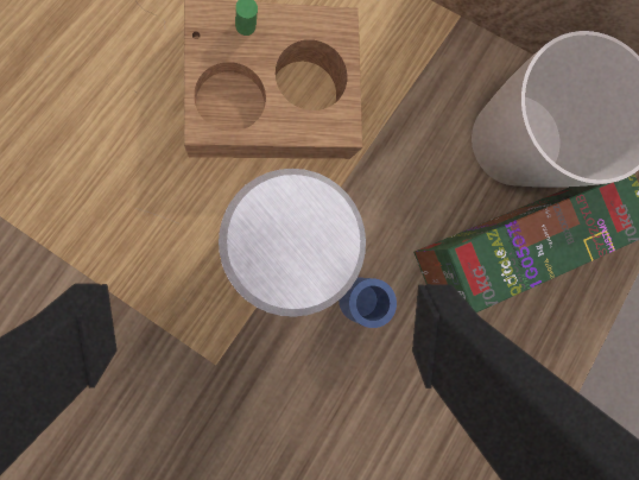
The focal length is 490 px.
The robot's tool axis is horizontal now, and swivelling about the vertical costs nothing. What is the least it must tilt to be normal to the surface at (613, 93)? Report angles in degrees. approximately 7°
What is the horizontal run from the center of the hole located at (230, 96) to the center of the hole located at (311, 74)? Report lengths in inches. approximately 2 in
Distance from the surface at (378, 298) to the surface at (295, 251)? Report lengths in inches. approximately 5 in
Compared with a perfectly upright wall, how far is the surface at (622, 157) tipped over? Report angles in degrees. approximately 6°
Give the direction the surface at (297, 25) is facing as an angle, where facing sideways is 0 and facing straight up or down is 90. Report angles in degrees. approximately 90°
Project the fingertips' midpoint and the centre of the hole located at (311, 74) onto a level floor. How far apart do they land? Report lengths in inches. approximately 6 in
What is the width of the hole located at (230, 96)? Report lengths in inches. approximately 2 in
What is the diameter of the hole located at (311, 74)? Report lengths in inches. approximately 2 in
